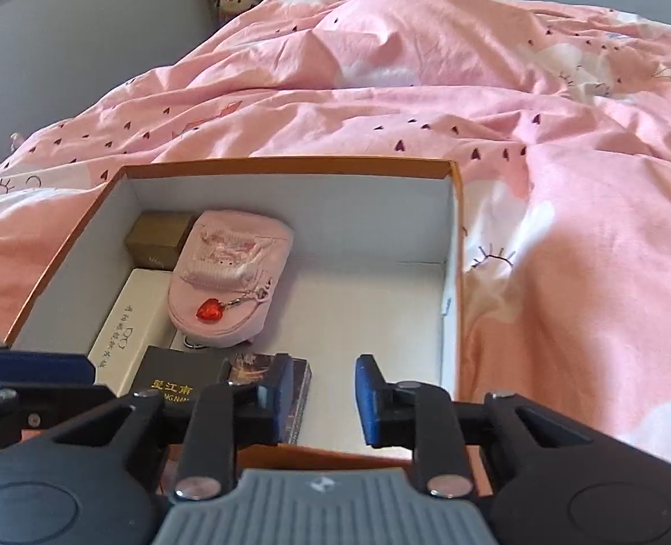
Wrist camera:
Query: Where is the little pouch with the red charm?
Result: It is inside the big open box, next to the small brownish-gold box.
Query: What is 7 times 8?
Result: 56
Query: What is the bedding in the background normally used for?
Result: Keeping warm in bed
Query: Guess how far the pink heart-print duvet at [589, 162] is from the lens. Give it in centimeters. Use a full sentence.
Result: The pink heart-print duvet at [589, 162] appears at a camera distance of 32.5 cm.
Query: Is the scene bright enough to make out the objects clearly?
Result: Yes, it's well lit
